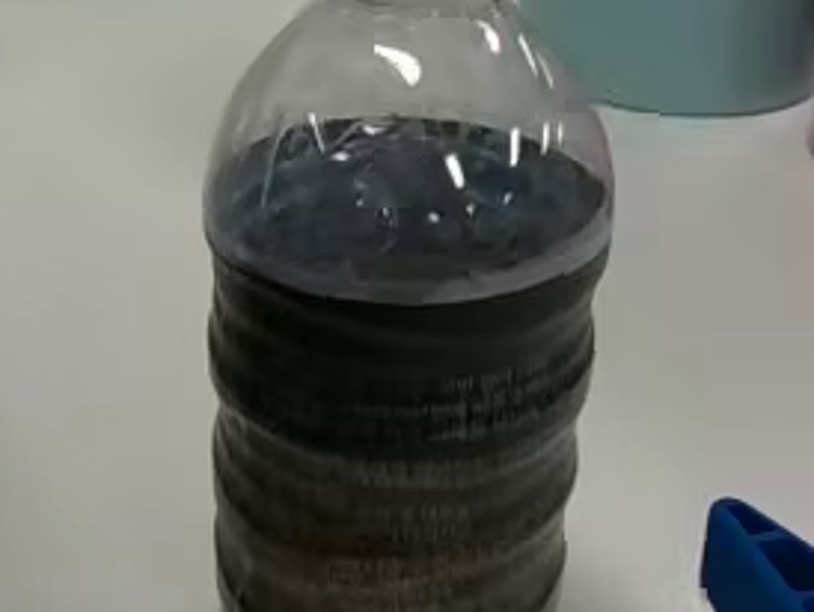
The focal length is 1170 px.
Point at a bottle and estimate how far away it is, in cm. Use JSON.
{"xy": [414, 328], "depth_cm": 17.3}
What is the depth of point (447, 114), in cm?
17.4
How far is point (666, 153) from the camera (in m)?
0.495
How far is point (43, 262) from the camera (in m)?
0.418
